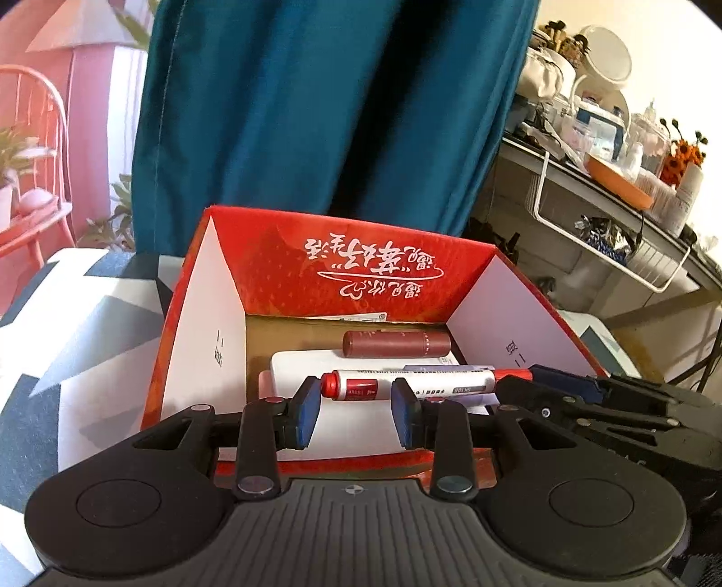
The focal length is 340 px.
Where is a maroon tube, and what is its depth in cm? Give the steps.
Pixel: (397, 343)
Opposite edges: (396, 330), (397, 358)
Size in the image = √((397 − 396)² + (358 − 330)²) = 28 px
Physical size ≈ 2.5 cm
Distance from the camera = focal length × physical size / size in the image = 340 × 2.5 / 28 = 30.4 cm
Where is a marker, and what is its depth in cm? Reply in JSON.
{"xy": [428, 384], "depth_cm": 16.5}
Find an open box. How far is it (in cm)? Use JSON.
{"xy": [361, 262], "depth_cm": 32.9}
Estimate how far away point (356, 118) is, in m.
0.34
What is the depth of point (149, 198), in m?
0.34
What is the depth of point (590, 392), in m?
0.18
